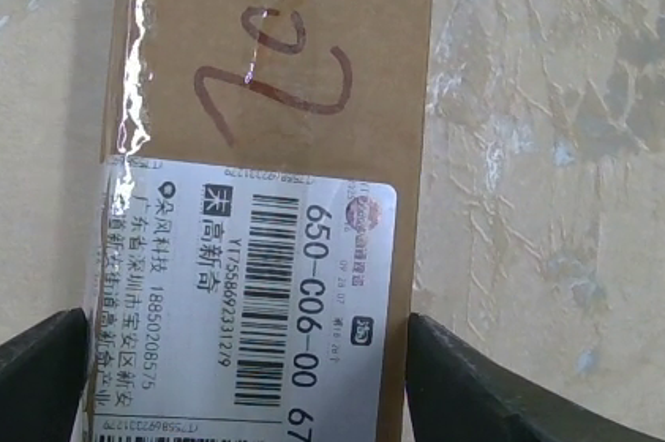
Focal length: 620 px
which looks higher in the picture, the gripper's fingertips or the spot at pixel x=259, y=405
the gripper's fingertips
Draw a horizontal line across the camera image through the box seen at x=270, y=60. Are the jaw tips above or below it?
below
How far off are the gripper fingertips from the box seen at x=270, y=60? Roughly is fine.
roughly 6 cm
